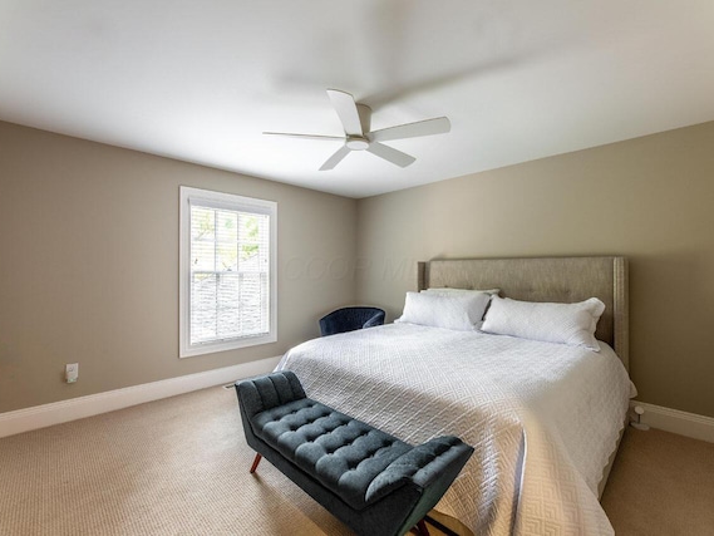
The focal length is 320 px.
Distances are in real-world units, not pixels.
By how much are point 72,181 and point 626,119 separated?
4493mm

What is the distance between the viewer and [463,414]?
4.95 ft

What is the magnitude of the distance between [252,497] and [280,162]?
2.88 metres

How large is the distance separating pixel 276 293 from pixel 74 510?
2644 mm

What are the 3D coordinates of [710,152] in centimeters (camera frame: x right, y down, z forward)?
(268, -87, 240)

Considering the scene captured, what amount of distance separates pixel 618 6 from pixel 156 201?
3.68m

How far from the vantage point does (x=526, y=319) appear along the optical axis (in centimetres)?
270

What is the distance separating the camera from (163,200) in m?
3.32

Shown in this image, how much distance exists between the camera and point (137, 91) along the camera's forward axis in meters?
2.08

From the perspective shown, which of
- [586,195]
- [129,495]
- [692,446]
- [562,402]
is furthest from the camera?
[586,195]

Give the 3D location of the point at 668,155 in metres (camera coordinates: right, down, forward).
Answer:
(2.52, -0.91, 2.57)

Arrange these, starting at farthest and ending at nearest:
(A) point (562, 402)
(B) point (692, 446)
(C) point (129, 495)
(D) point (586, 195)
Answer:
(D) point (586, 195)
(B) point (692, 446)
(C) point (129, 495)
(A) point (562, 402)

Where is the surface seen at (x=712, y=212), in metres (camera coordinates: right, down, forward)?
(2.68, -0.42, 2.39)

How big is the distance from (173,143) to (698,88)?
390 cm

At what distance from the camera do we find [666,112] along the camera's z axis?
2278mm

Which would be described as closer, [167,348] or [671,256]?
[671,256]

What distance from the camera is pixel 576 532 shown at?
121 cm

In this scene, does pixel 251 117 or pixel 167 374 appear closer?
pixel 251 117

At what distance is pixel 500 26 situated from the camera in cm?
151

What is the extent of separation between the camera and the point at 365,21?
149cm

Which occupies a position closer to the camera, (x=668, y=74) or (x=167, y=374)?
(x=668, y=74)

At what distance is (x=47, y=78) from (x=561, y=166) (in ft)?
13.1

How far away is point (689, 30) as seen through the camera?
59.3 inches
